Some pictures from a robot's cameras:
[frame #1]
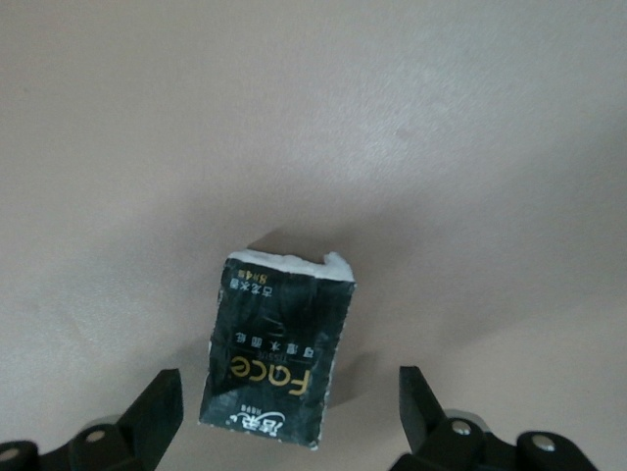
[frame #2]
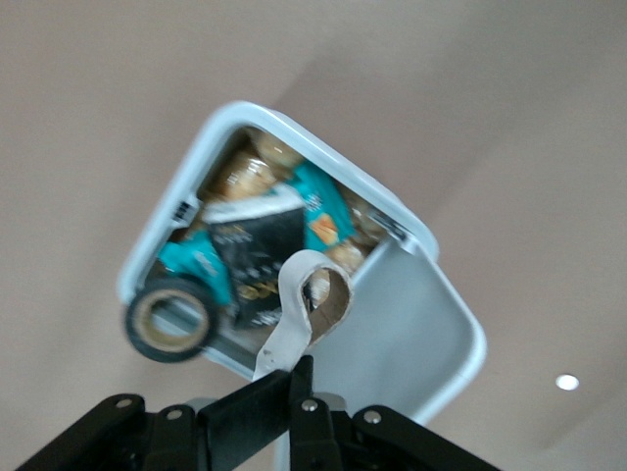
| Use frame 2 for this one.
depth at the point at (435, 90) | 299mm |
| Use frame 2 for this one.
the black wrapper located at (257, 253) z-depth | 221mm |
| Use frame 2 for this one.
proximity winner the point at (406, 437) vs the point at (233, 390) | The point at (406, 437) |
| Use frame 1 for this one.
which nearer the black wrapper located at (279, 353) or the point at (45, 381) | The black wrapper located at (279, 353) |
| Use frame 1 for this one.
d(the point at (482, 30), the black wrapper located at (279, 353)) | 158mm |
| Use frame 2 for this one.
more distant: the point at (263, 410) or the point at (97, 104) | The point at (97, 104) |
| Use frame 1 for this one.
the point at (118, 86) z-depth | 167mm |
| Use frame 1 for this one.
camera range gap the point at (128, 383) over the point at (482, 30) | 28mm |
